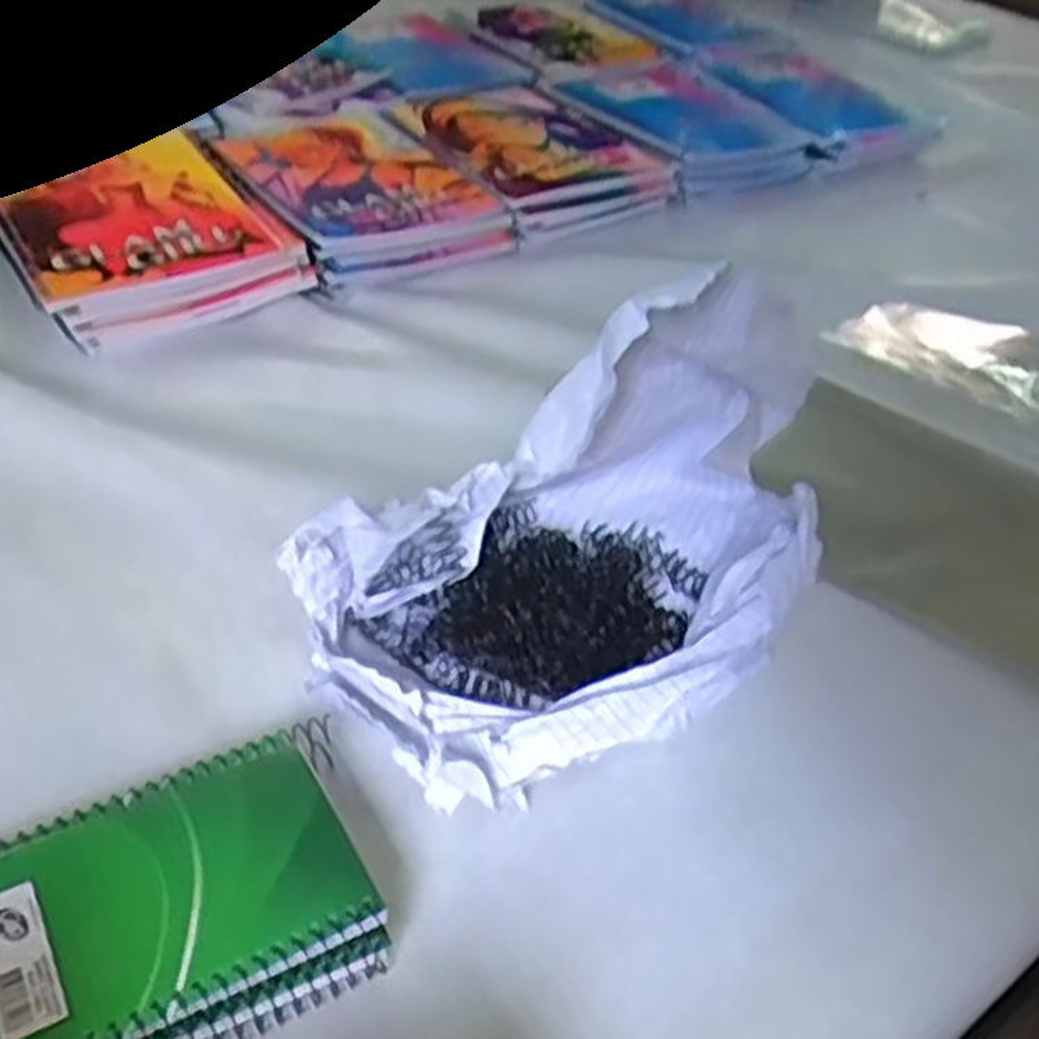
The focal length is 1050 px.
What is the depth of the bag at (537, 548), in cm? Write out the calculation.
Endpoints: (315, 680), (804, 343)
True size ≈ 26.0 cm
Apparent size = √((804 - 315)² + (680 - 343)²) = 594 px
Distance = focal length · true size / apparent size = 1050 · 26.0 / 594 = 46.0 cm
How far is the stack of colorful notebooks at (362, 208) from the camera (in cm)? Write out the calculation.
Endpoints: (208, 140), (517, 245)
True size ≈ 24.7 cm
Apparent size = √((517 - 208)² + (245 - 140)²) = 326 px
Distance = focal length · true size / apparent size = 1050 · 24.7 / 326 = 79.6 cm
